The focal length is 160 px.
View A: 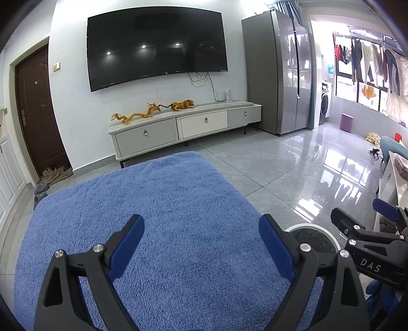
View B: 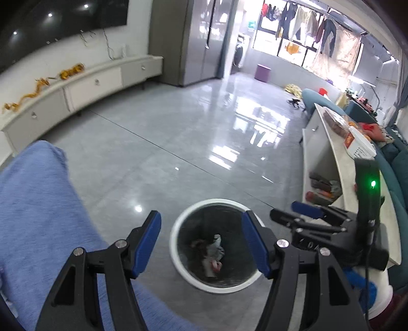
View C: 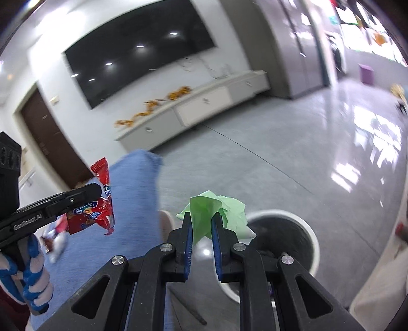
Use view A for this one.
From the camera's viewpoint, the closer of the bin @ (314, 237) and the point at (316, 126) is the bin @ (314, 237).
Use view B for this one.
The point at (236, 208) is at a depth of 42.1 cm.
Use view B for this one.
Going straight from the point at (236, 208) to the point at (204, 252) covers 21.5 cm.
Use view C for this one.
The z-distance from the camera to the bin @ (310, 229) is 28.6 cm.
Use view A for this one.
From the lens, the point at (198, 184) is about 33.6 cm away.
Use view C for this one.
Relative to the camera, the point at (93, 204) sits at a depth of 14.4 cm.
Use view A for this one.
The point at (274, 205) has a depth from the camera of 87.9 cm.
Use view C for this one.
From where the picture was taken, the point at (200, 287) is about 48.7 cm away.
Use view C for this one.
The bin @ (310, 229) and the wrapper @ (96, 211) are 41.2 cm apart.
